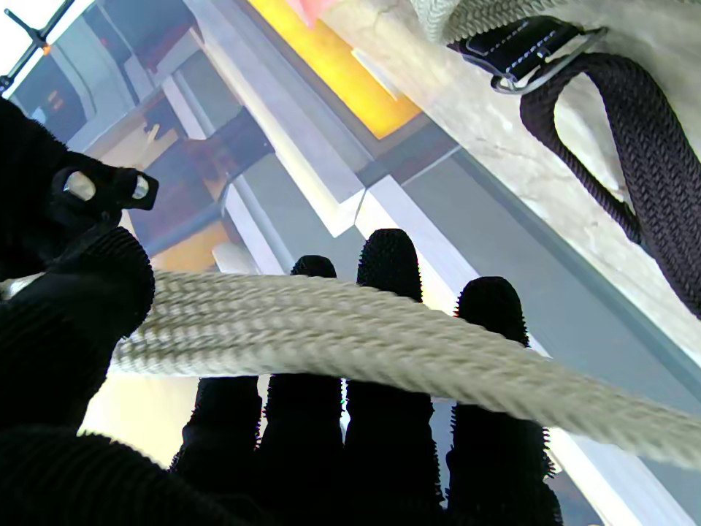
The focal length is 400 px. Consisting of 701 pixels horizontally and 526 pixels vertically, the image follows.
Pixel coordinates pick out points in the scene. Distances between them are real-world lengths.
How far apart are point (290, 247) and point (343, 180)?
109 millimetres

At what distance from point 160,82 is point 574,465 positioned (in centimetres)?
80.8

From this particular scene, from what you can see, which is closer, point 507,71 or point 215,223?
point 507,71

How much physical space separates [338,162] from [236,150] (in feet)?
0.545

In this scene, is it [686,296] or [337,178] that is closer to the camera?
[686,296]

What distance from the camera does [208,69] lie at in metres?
0.673

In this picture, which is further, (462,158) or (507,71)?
(462,158)

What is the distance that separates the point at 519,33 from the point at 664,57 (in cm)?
6.9

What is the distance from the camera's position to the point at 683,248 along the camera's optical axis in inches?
9.24

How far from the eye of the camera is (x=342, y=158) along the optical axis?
1.746 ft

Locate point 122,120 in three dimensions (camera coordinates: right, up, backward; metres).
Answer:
(-0.422, 0.264, -0.697)

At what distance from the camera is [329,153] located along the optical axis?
0.540 m

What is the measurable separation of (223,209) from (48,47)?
2.332 feet

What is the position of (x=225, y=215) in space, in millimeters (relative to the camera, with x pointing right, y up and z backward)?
(-175, 66, -545)

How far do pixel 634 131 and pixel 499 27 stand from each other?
0.295ft

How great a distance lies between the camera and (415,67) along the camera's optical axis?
0.445 m

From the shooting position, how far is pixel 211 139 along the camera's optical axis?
2.001 feet

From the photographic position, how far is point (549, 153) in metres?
0.333

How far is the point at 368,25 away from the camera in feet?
1.533

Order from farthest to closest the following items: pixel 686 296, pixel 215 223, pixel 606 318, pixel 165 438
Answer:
pixel 215 223 → pixel 165 438 → pixel 606 318 → pixel 686 296

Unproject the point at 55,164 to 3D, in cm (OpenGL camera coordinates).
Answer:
(-15.7, 5.3, -19.6)

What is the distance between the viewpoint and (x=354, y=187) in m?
0.511

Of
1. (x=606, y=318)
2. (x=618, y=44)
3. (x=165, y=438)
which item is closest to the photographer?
(x=618, y=44)
